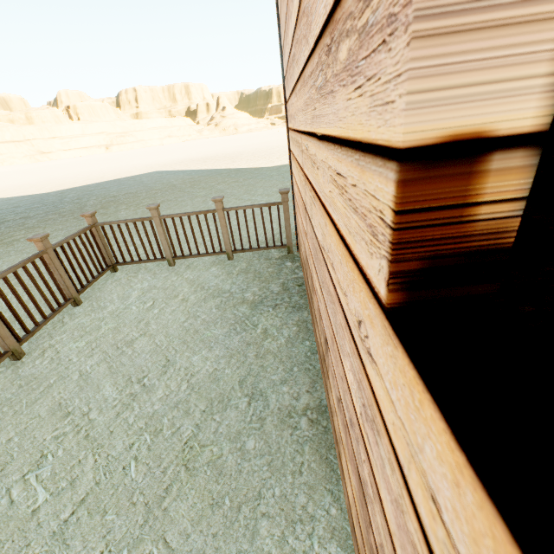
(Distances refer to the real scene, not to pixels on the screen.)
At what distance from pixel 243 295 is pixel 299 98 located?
7.65 ft

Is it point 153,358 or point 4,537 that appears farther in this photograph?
point 153,358

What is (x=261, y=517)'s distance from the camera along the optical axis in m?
1.53

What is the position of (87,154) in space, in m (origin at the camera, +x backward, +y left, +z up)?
(-71.88, 49.08, 31.78)

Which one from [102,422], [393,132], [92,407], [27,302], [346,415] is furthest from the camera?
[27,302]

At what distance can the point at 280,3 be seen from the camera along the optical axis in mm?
2805

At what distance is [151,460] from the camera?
1.87 meters

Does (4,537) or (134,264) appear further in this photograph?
(134,264)

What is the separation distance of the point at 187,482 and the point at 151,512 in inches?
8.7

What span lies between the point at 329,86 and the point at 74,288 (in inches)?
166

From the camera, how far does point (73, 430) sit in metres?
2.14

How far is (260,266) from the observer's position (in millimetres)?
4285

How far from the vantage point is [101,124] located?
3036 inches

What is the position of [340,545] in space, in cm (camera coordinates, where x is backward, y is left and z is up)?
(-139, -32, -135)

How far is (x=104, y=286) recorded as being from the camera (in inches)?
168

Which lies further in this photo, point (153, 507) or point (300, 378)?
point (300, 378)

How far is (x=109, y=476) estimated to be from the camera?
181 centimetres

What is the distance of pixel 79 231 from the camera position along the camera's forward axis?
4012mm

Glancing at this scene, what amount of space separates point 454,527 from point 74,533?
84.4 inches

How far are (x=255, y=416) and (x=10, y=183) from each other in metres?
34.5

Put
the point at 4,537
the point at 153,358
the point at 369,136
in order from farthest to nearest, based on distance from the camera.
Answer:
1. the point at 153,358
2. the point at 4,537
3. the point at 369,136

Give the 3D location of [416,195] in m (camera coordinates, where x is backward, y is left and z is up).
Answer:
(-0.42, -0.21, 0.13)

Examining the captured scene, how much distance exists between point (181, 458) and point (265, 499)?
0.63 m
